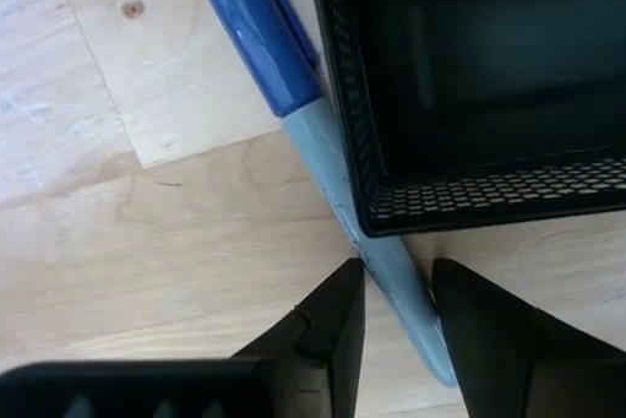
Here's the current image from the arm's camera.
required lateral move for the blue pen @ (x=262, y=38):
left
